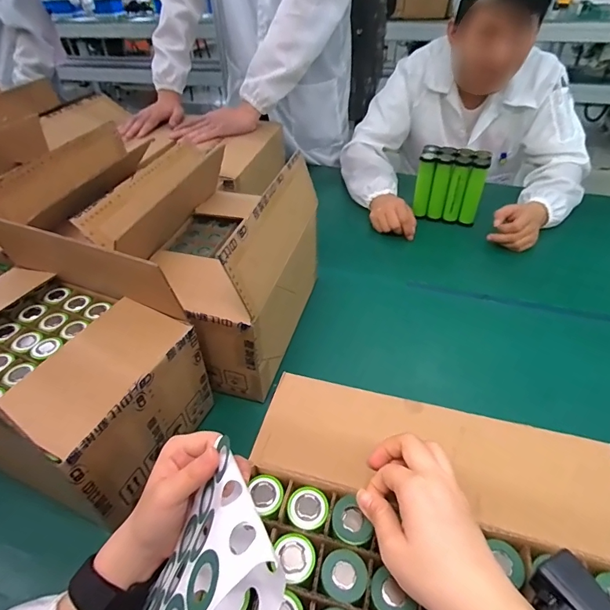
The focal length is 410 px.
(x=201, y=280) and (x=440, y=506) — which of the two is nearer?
(x=440, y=506)

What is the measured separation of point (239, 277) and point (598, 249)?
77.7 centimetres

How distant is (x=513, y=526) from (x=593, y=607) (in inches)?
2.63

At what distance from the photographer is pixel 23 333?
18.42 inches

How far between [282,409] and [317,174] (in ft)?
2.846

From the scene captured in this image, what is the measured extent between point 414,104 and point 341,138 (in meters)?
0.200

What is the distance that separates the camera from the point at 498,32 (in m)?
0.809

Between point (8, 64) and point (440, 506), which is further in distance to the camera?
point (8, 64)

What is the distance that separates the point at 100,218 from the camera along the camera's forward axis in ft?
1.747

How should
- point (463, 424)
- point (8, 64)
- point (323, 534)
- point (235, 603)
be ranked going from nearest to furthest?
1. point (235, 603)
2. point (323, 534)
3. point (463, 424)
4. point (8, 64)

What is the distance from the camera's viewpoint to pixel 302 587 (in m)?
0.282

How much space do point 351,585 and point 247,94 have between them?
883 mm

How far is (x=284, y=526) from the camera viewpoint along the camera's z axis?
0.313 metres

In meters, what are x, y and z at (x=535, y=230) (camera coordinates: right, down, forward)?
(0.450, -0.146, 0.792)

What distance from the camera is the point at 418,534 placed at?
0.254 metres

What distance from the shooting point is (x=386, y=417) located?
361 millimetres

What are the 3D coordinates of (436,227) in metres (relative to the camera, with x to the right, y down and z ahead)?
(0.293, -0.173, 0.906)

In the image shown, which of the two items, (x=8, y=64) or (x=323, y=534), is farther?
(x=8, y=64)

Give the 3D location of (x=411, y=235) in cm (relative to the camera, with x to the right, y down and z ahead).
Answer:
(22.3, -14.5, 84.9)

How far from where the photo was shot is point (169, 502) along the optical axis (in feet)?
0.953

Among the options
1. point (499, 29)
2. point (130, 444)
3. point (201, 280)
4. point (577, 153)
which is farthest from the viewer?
point (577, 153)

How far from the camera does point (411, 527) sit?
0.845 feet

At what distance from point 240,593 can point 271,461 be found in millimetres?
104
